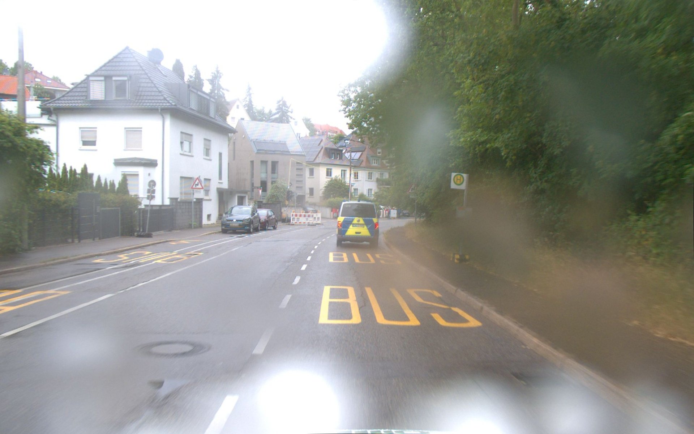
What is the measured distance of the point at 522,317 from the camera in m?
8.12

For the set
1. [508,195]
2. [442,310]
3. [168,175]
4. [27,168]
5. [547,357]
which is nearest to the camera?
[547,357]

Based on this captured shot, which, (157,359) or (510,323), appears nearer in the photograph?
(157,359)

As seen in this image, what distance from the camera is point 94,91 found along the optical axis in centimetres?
3832

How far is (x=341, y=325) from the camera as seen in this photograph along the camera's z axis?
7929mm

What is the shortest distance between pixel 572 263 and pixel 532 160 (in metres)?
7.00

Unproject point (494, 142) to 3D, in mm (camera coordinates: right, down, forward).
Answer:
(3691, -1760, 15197)

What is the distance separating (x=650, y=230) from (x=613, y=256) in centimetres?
113

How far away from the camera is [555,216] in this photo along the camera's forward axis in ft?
51.9

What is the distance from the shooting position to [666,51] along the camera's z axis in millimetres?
8340

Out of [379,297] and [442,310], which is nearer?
[442,310]

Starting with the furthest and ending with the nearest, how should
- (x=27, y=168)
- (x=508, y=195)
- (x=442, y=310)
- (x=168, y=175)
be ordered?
1. (x=168, y=175)
2. (x=508, y=195)
3. (x=27, y=168)
4. (x=442, y=310)

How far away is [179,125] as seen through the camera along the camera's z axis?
1553 inches

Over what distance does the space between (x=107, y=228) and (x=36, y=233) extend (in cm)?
531

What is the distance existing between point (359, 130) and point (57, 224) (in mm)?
25298

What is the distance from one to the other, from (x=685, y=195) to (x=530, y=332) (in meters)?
4.22

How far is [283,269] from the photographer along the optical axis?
15085 mm

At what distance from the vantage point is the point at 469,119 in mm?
16557

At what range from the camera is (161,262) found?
16915 mm

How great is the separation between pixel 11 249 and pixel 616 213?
16.3 m

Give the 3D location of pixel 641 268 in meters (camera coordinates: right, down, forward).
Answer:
(3.96, 0.72, 8.02)

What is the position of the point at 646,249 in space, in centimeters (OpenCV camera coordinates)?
(476, 55, 947)

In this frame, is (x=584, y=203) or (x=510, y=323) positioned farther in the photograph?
(x=584, y=203)
